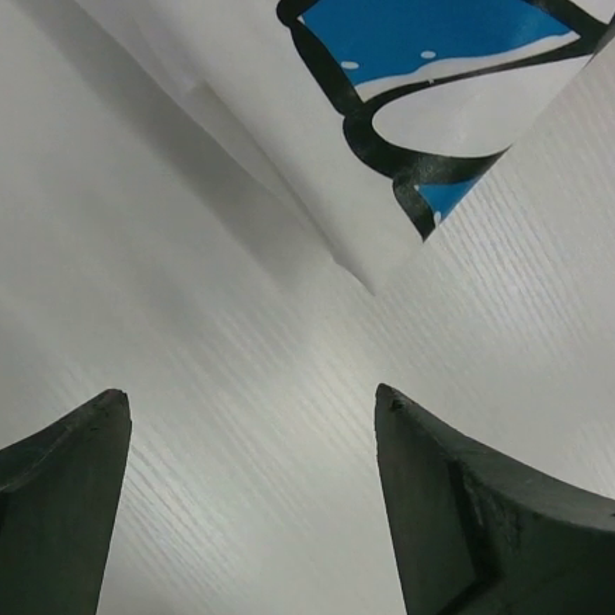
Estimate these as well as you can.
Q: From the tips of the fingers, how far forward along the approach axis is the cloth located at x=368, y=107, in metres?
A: ~0.066 m
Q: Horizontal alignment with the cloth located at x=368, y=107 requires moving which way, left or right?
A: right
